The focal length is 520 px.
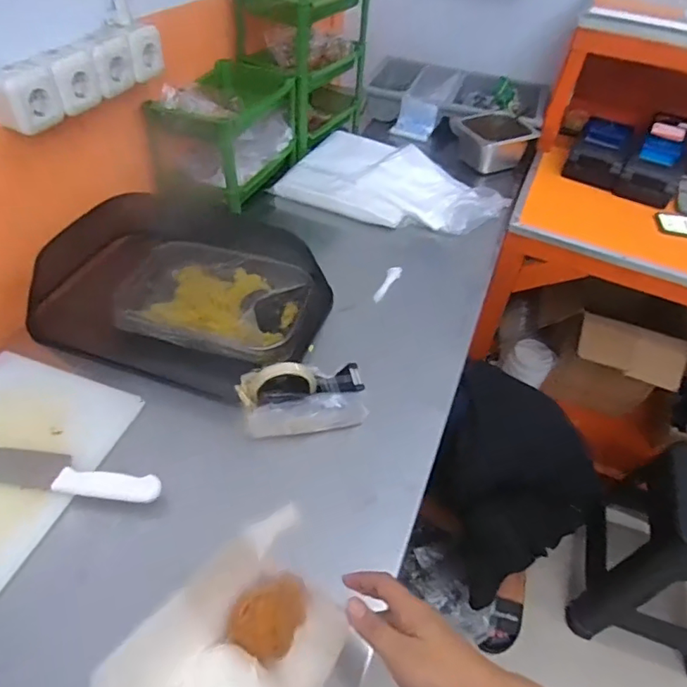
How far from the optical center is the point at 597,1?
1.391 metres

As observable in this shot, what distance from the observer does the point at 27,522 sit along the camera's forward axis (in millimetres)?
634

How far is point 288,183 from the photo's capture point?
1.232 metres

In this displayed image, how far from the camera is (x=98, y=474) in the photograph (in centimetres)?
68.3

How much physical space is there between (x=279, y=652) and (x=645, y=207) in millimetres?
1301

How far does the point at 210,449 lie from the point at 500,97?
1192 mm

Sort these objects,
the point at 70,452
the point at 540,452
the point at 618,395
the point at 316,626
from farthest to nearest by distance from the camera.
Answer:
the point at 618,395, the point at 540,452, the point at 70,452, the point at 316,626

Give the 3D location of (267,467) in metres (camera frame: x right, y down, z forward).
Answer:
(-0.117, 0.190, 0.803)

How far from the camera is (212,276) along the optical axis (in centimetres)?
92.4

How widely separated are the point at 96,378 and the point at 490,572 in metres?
1.121

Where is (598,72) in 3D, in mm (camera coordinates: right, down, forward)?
(652, -693, 1334)

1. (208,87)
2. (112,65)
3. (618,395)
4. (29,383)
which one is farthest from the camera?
(618,395)

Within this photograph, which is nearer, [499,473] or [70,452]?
[70,452]

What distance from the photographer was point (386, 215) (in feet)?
3.876

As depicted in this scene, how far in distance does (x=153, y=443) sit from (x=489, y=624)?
1097mm

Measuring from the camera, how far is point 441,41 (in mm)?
1560

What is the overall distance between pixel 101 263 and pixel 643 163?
124.3 centimetres

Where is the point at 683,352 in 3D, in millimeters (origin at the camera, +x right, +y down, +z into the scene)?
(894, 23, 1375)

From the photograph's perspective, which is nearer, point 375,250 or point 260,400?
point 260,400

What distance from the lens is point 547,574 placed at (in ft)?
4.634

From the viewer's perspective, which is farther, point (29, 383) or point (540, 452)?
point (540, 452)

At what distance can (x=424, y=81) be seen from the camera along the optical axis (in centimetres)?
144.6

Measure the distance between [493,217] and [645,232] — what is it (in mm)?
486
